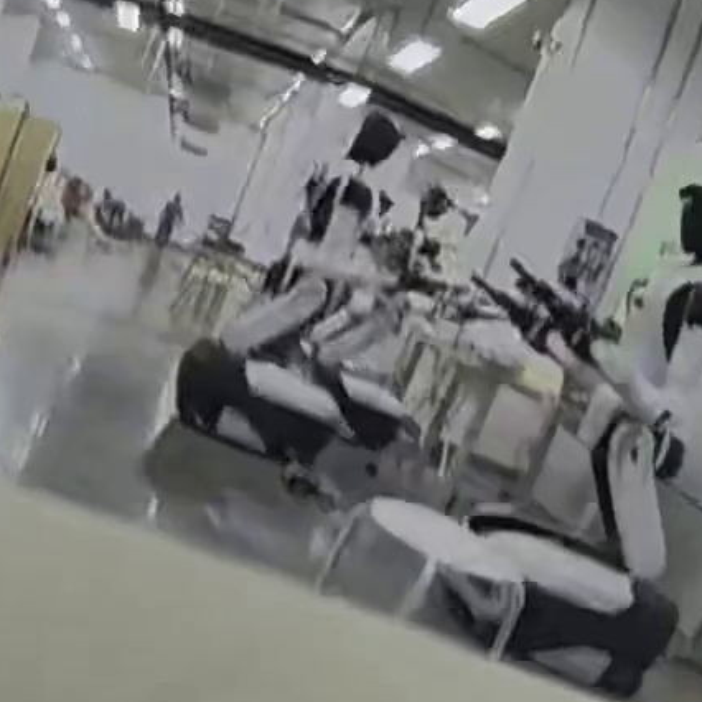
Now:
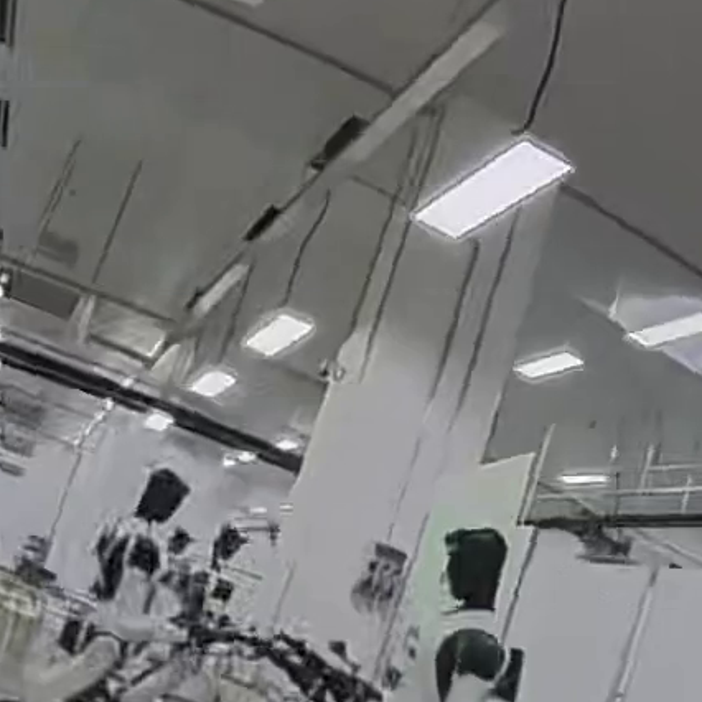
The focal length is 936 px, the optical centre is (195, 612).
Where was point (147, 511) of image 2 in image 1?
[358, 155]
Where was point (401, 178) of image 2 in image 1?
out of view
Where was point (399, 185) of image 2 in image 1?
out of view
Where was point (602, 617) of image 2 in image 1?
out of view
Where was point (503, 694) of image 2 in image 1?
out of view
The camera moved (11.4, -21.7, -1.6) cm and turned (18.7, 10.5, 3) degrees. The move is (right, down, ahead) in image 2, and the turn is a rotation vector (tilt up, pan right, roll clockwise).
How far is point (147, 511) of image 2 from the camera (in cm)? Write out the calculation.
In image 1: (358, 155)
Lens distortion: too large to triangulate
Depth ≈ 414.4 cm
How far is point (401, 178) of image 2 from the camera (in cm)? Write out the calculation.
In image 1: out of view, so can't triangulate
Depth ≈ 672.3 cm
